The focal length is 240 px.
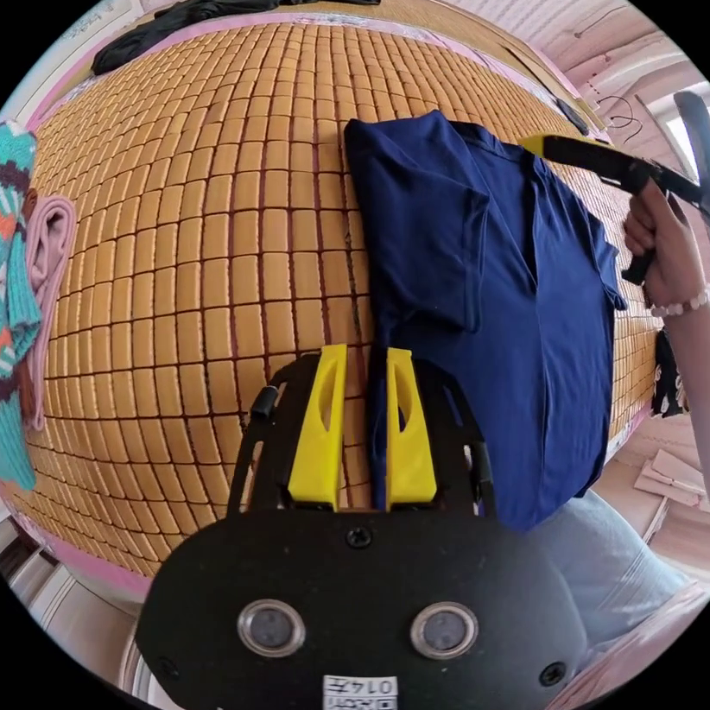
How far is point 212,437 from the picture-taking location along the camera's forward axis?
0.629ft

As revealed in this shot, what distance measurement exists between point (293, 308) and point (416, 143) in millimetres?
256

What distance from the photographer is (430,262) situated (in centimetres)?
23.0

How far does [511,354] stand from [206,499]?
373mm

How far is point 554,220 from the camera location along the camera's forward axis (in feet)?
0.932

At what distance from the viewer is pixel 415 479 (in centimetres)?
6.5

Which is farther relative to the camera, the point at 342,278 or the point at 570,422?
the point at 570,422

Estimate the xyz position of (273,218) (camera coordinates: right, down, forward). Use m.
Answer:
(-0.079, -0.129, 0.203)

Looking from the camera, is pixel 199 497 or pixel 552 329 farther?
pixel 552 329

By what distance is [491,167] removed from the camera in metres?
0.259

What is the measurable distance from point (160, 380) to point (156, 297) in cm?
7.7

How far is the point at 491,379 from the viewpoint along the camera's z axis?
0.252 meters

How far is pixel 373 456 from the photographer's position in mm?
223

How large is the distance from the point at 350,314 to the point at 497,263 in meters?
0.200

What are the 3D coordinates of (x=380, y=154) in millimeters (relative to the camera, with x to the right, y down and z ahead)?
(23, -202, 194)

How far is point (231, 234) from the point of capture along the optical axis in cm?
19.5

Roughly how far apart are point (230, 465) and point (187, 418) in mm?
57

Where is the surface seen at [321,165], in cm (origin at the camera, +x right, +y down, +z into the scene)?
(-3.8, -20.2, 21.2)

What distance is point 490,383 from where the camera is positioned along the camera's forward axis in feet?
0.825

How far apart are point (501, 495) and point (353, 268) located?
0.341m

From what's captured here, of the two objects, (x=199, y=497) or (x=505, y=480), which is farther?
(x=505, y=480)
